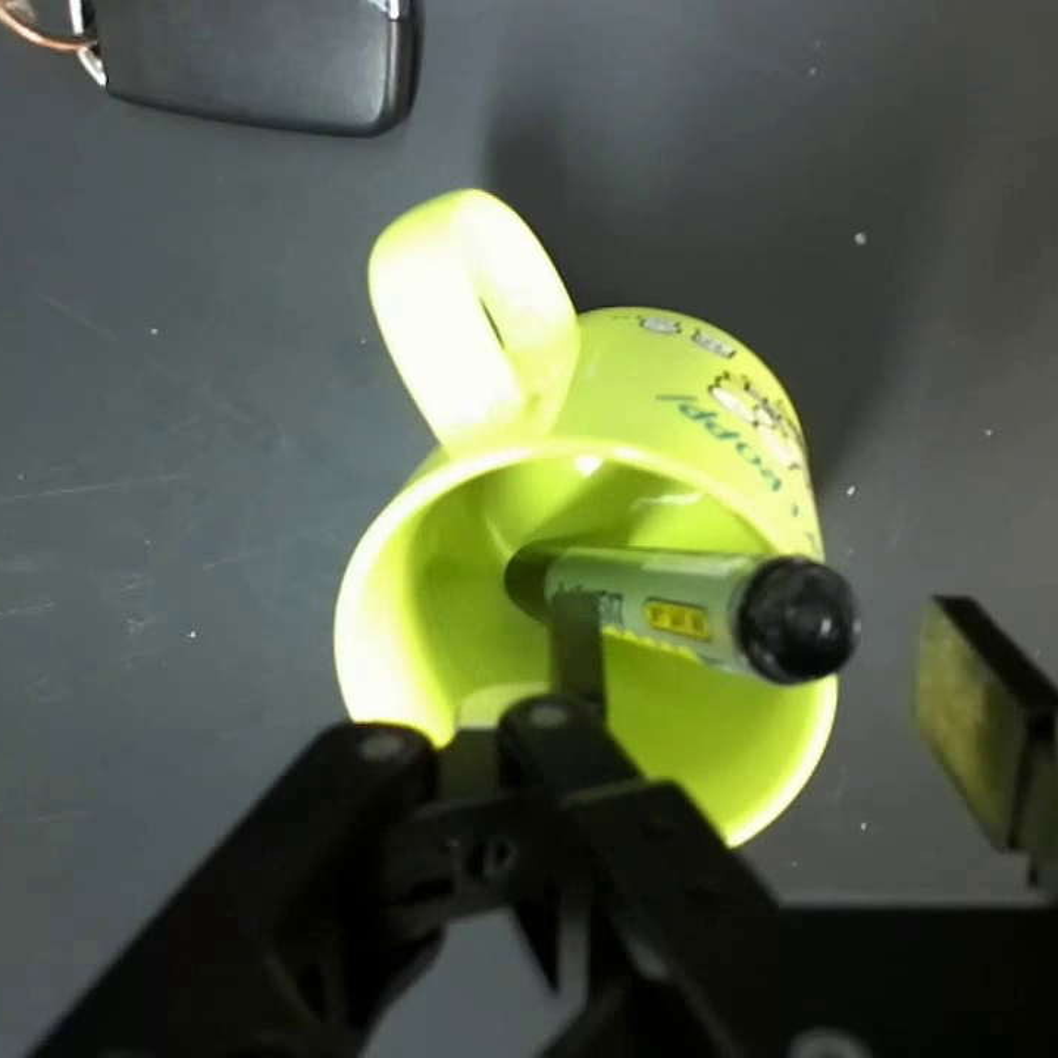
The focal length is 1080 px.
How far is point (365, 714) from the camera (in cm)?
19.4
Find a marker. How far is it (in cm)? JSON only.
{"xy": [753, 614], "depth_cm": 14.4}
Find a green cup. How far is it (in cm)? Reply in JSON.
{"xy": [609, 416], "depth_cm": 17.3}
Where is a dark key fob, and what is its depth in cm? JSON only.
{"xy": [282, 63], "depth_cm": 22.8}
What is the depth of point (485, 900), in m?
0.12
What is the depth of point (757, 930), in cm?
8.2
